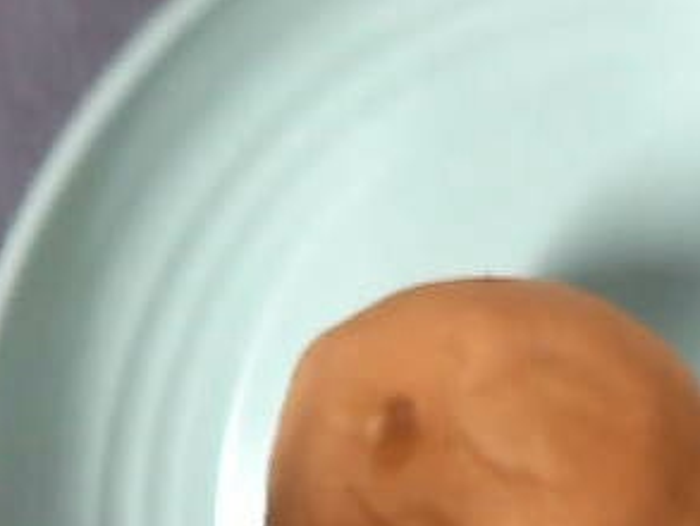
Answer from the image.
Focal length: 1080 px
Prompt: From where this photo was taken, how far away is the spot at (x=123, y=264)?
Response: About 0.167 m

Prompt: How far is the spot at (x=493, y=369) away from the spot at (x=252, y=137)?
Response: About 0.084 m

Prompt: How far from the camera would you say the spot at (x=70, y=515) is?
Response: About 0.165 m

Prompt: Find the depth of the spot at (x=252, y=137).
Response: About 0.168 m

